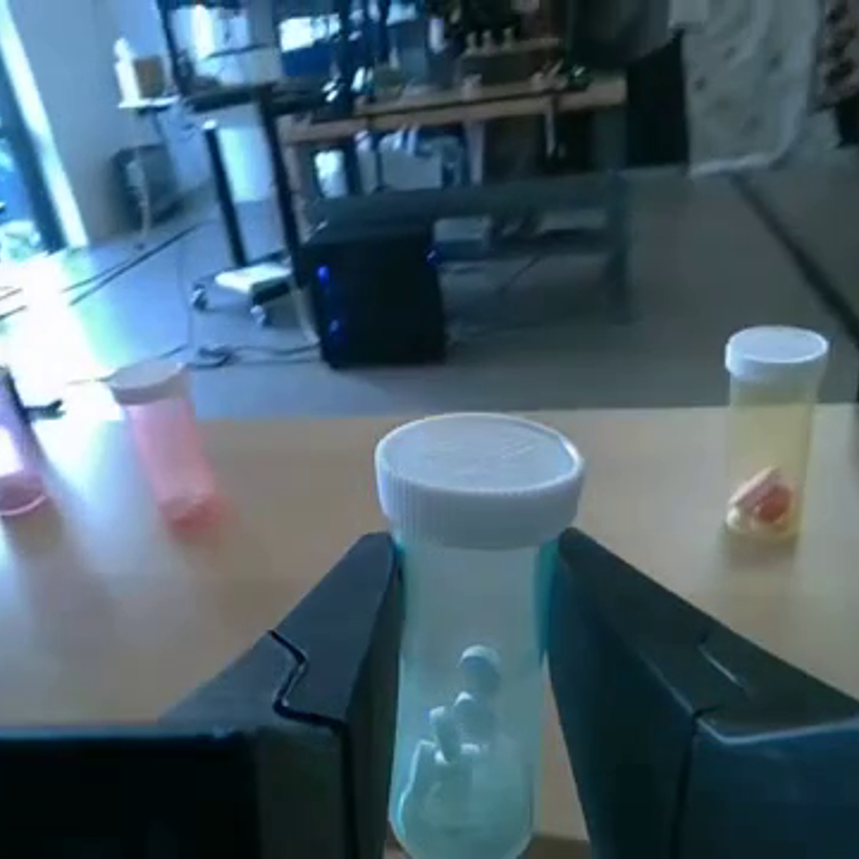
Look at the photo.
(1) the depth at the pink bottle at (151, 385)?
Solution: The pink bottle at (151, 385) lies at roughly 10.4 inches from the camera.
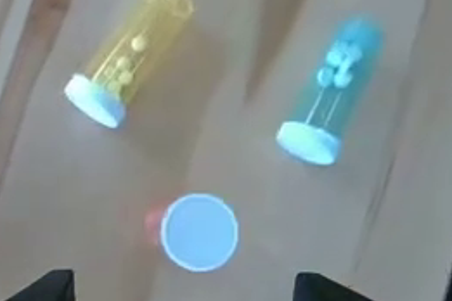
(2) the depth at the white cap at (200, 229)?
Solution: The white cap at (200, 229) lies at roughly 7.6 inches from the camera.
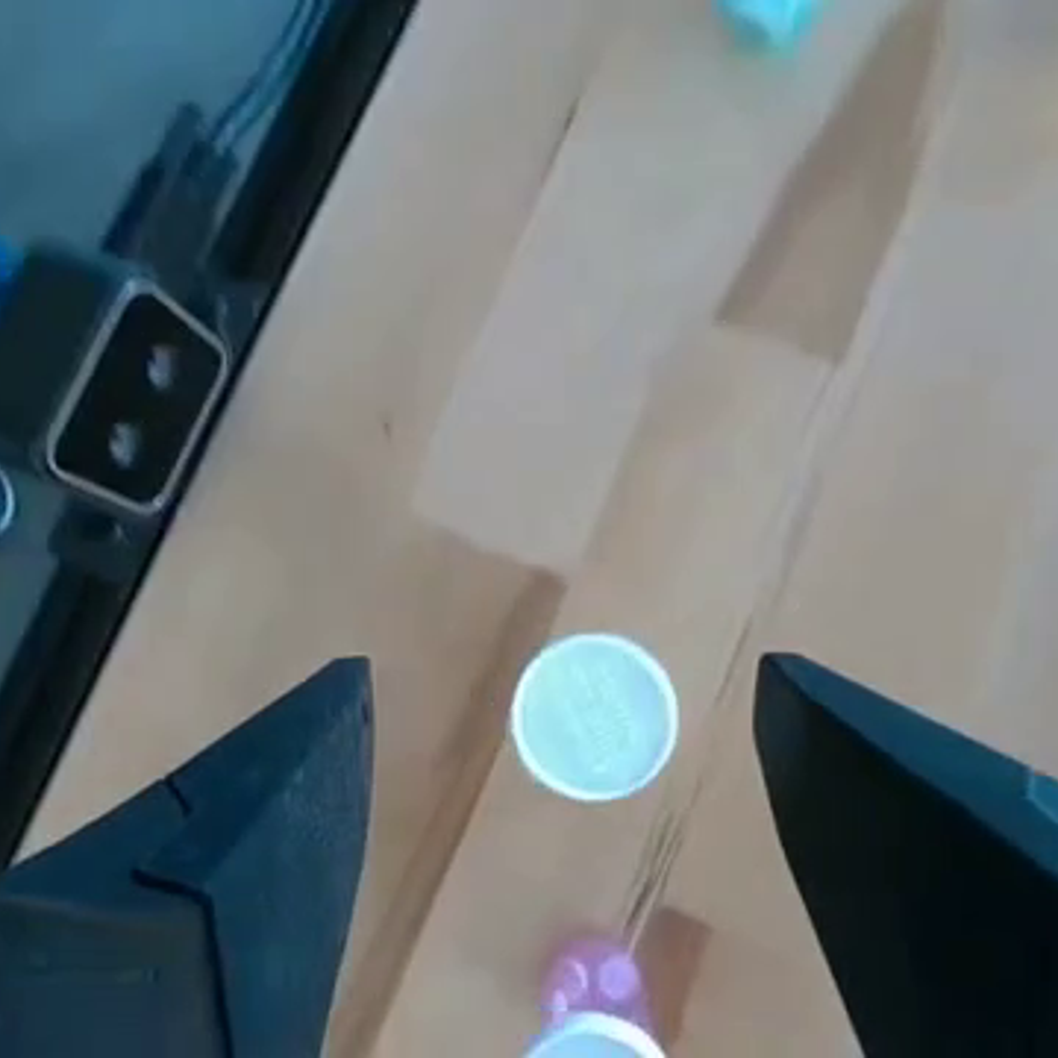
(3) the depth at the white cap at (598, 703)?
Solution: The white cap at (598, 703) lies at roughly 6.0 inches from the camera.
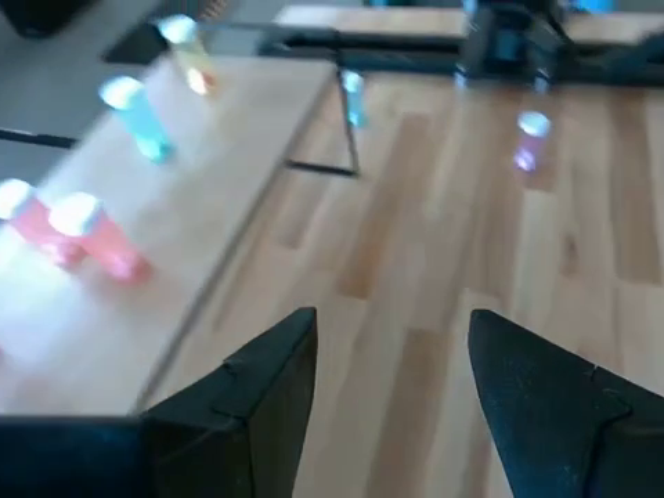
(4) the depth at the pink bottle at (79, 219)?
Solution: The pink bottle at (79, 219) lies at roughly 10.0 inches from the camera.
